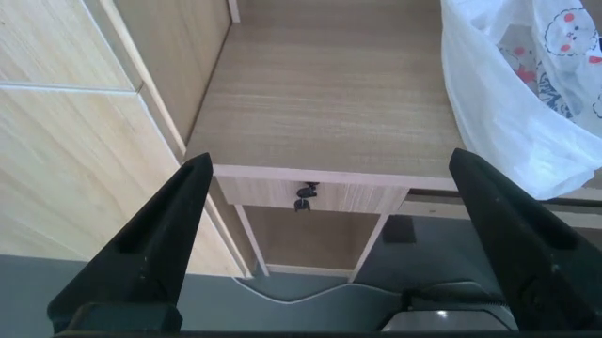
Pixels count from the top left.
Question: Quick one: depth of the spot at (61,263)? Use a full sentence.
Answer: The spot at (61,263) lies at roughly 1104 mm from the camera.

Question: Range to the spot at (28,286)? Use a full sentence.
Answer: Judging by eye, the spot at (28,286) is 1059 mm from the camera.

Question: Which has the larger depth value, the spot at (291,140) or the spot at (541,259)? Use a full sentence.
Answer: Out of the spot at (291,140) and the spot at (541,259), the one further from the camera is the spot at (291,140).

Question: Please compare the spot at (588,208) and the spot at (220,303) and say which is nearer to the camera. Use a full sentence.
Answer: Looking at the spot at (588,208) and the spot at (220,303), the camera sits closer to the spot at (588,208).

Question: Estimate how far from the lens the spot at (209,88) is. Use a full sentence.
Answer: The camera sees the spot at (209,88) at a depth of 499 mm.

